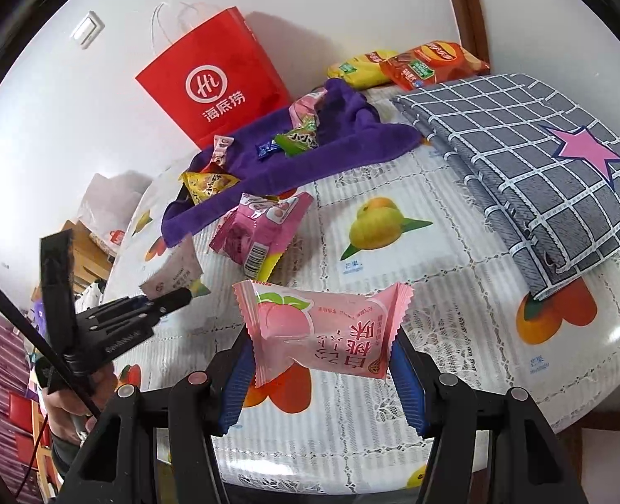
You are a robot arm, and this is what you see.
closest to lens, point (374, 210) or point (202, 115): Point (374, 210).
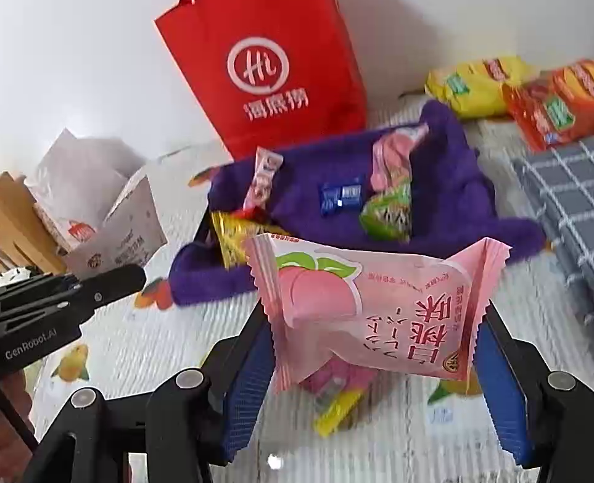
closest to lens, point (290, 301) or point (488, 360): Point (488, 360).
